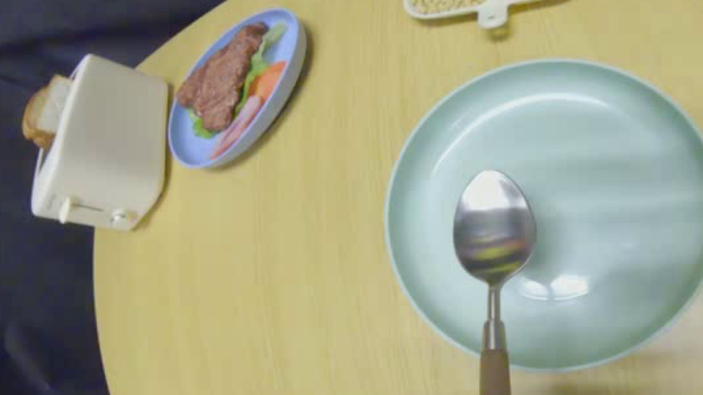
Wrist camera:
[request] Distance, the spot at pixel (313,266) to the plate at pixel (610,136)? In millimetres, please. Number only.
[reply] 244
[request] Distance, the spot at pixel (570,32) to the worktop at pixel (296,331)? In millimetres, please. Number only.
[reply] 347
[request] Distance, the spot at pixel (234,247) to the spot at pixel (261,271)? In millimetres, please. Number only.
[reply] 50
